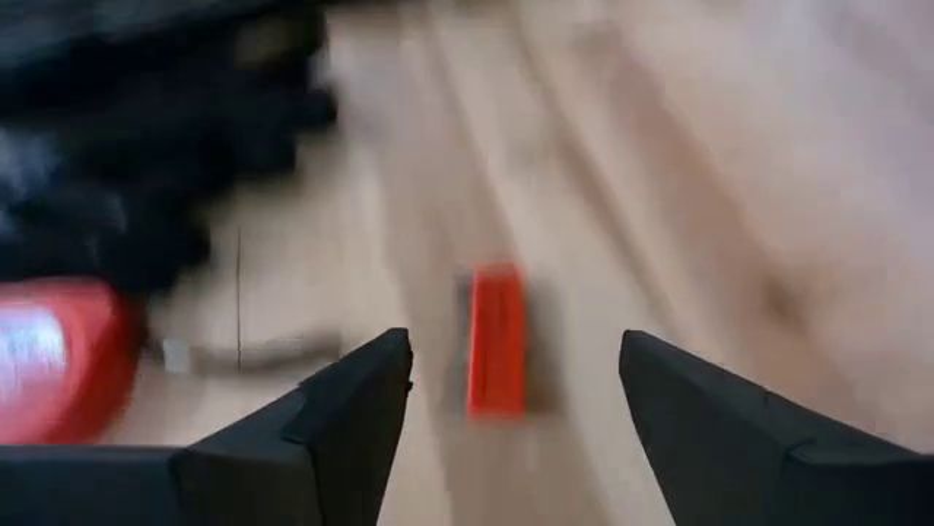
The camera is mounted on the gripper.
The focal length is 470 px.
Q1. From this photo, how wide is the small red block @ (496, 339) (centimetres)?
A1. 1.9 centimetres

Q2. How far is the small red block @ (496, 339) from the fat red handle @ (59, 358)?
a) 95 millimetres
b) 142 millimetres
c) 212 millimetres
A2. b

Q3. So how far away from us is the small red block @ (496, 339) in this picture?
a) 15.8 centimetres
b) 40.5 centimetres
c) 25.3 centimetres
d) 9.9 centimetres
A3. a

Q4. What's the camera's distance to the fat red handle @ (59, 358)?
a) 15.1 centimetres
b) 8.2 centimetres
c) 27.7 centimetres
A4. a

